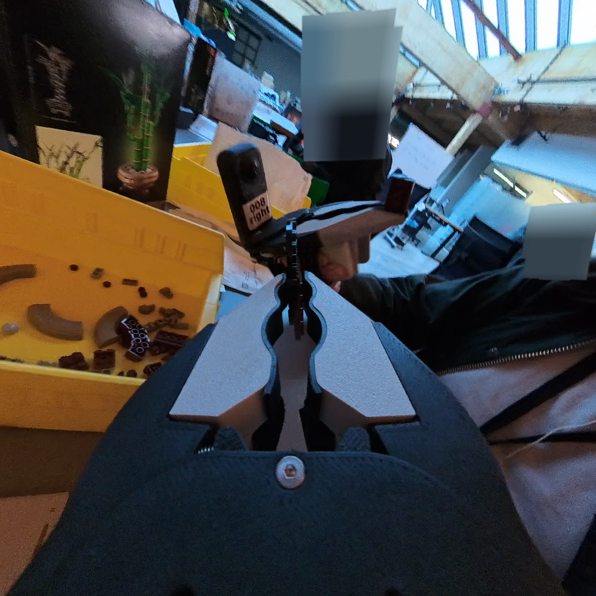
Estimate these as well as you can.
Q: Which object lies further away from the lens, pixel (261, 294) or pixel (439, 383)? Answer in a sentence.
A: Given pixel (261, 294) and pixel (439, 383), the farther one from the lens is pixel (261, 294).
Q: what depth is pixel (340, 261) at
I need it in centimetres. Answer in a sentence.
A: Pixel (340, 261) appears at a camera distance of 22.6cm.
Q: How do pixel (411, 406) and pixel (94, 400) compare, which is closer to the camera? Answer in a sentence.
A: Between pixel (411, 406) and pixel (94, 400), the one more in the foreground is pixel (411, 406).
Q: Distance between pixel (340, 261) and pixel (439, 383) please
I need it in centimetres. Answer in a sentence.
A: In the real scene, pixel (340, 261) and pixel (439, 383) are separated by 16.4cm, point to point.
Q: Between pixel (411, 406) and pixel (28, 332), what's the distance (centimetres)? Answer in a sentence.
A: As the crow flies, pixel (411, 406) to pixel (28, 332) is 31.4cm.
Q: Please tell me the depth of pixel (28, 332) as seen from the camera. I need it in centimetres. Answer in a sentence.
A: Pixel (28, 332) is at a depth of 22.4cm.
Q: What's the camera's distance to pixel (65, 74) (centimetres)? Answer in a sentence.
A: The camera is separated from pixel (65, 74) by 25.5cm.
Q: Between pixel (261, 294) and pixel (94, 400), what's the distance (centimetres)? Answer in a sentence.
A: Pixel (94, 400) lies at a distance from pixel (261, 294) of about 13.5cm.
